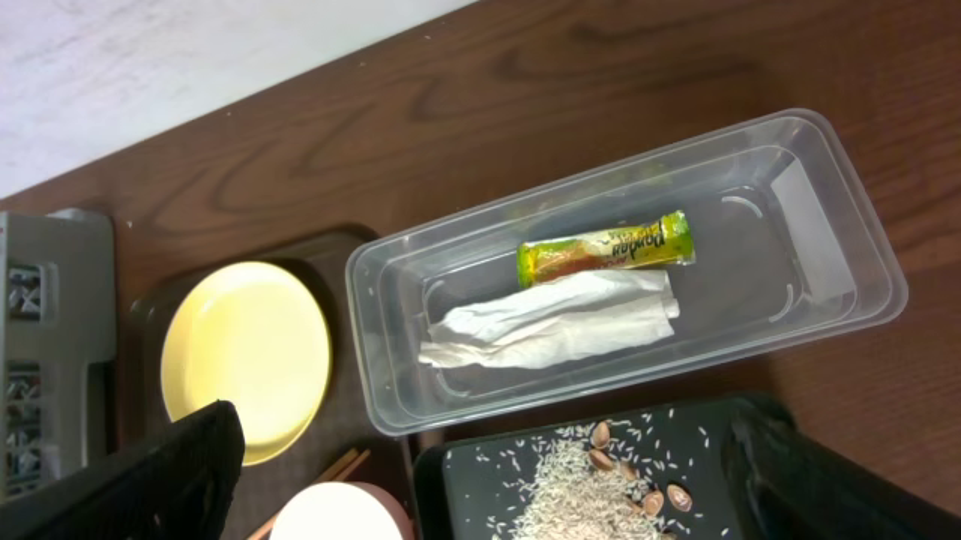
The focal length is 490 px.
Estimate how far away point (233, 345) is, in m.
0.475
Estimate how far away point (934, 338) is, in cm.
32.8
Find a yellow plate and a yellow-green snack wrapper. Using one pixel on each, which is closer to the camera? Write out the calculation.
Yellow plate: at (248, 342), depth ≈ 47.2 cm
Yellow-green snack wrapper: at (649, 245), depth ≈ 36.3 cm
Depths: 36.3 < 47.2
Closer to the camera: yellow-green snack wrapper
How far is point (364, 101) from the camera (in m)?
0.485
